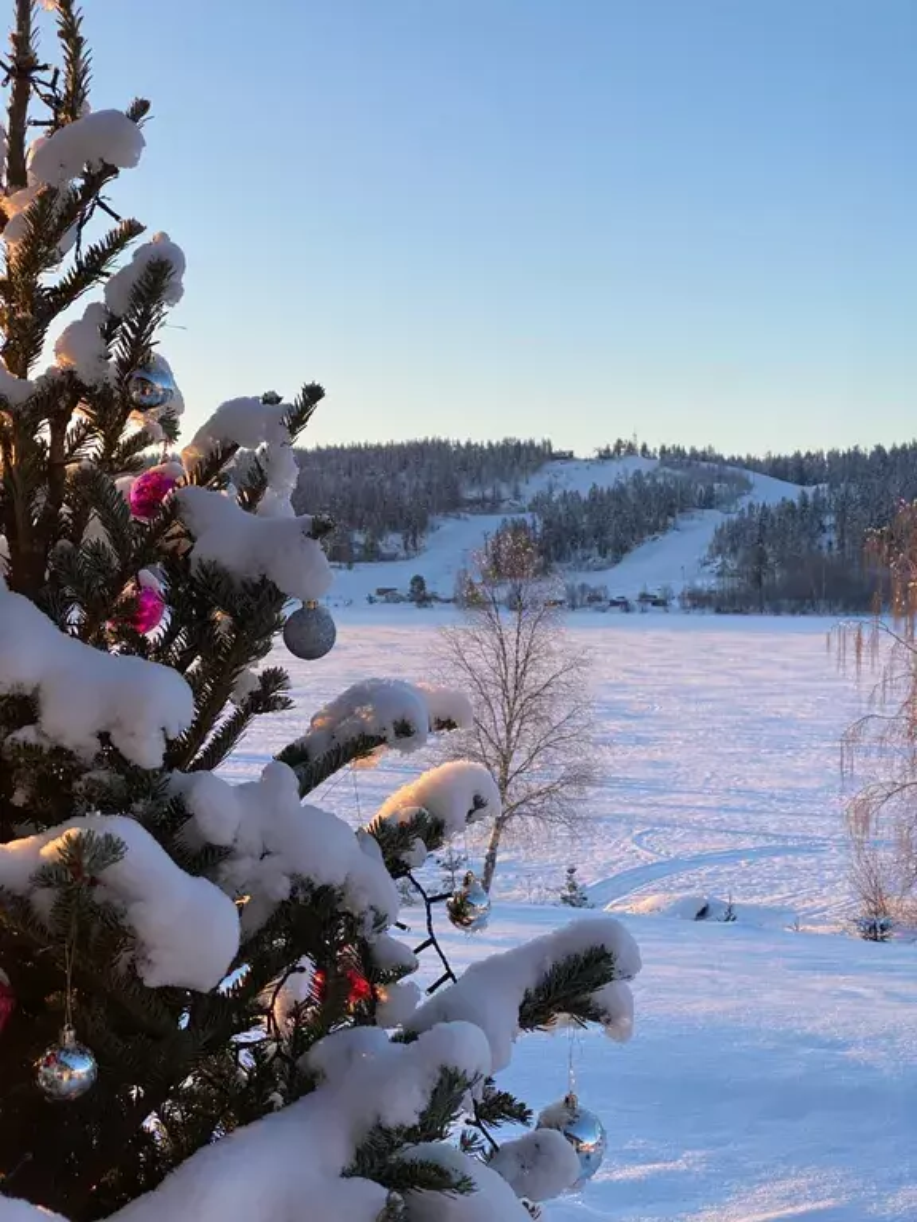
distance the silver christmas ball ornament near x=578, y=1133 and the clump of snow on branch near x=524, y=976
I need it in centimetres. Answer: ~19 centimetres
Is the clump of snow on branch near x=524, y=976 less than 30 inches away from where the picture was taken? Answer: no
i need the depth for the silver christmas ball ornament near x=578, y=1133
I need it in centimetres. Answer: ~144 centimetres
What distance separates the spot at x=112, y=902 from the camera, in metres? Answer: ~1.29 metres
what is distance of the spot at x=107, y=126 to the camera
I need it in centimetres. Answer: ~134 centimetres
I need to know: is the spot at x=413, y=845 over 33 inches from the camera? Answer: yes
